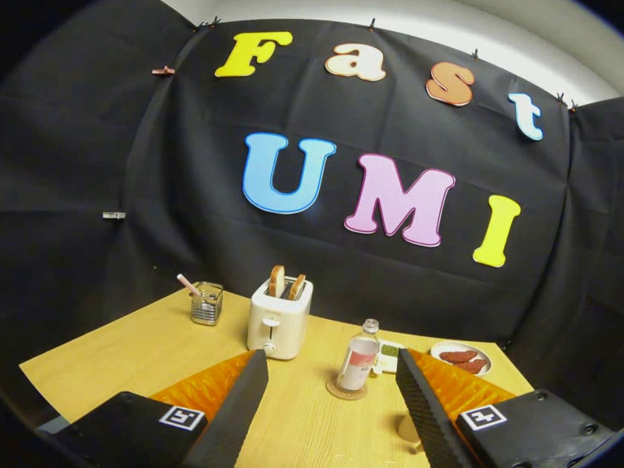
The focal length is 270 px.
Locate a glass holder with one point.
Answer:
[207, 303]

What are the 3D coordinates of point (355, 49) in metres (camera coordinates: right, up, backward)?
(0.157, 0.908, -0.857)

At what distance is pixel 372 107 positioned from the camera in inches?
34.43

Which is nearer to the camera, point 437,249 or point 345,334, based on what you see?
point 345,334

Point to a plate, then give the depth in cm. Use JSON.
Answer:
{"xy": [461, 356], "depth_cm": 61.0}

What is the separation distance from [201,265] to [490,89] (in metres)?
1.528

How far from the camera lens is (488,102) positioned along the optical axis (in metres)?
0.844

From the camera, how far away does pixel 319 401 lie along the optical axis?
417mm

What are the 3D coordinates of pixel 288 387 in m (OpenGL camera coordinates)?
(-0.056, -0.351, -0.453)

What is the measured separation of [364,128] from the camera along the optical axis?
2.891 ft

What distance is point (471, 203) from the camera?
0.877 meters

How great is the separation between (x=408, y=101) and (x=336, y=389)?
109.3 cm

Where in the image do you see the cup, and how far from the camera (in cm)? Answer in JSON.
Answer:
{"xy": [408, 430], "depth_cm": 31.1}

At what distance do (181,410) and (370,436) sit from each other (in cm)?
44.3

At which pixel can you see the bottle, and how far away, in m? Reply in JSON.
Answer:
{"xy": [360, 360], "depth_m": 0.441}

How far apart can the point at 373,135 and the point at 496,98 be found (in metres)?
0.683

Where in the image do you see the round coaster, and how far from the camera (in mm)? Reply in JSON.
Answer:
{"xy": [346, 390], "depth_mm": 455}

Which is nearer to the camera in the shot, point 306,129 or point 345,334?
point 345,334

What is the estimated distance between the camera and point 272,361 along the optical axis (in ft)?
1.779

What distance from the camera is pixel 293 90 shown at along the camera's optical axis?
883mm

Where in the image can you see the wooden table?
(307,448)

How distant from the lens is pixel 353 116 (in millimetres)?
880
